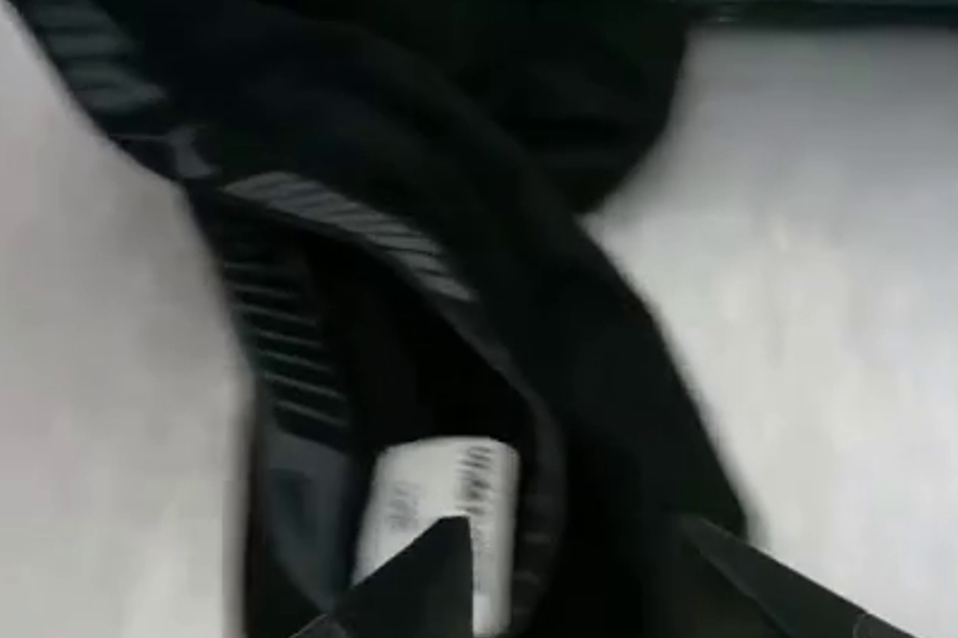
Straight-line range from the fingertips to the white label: 9.2 centimetres.
